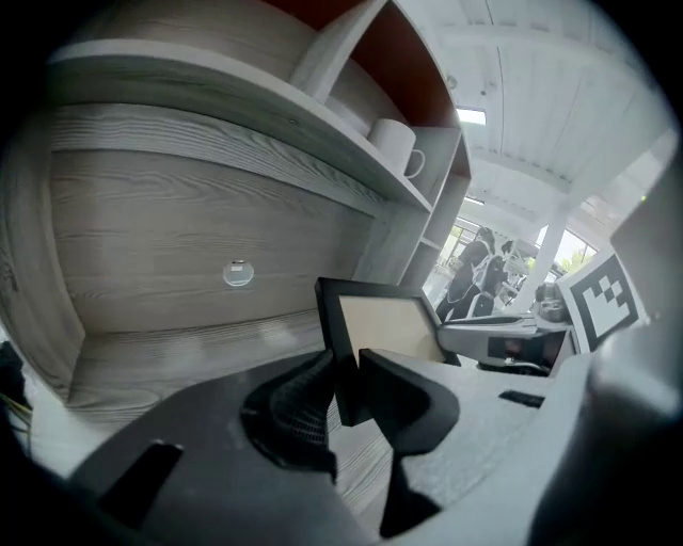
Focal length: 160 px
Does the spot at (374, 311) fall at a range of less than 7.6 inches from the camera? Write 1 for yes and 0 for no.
1

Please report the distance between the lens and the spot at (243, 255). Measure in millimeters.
243 millimeters from the camera.

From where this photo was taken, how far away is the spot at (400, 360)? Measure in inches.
Estimated at 3 inches.

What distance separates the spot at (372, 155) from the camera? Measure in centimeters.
15 centimeters or so.

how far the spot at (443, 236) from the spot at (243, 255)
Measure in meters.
Roughly 0.59 meters.

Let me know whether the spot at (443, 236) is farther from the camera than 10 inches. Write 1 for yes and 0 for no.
1

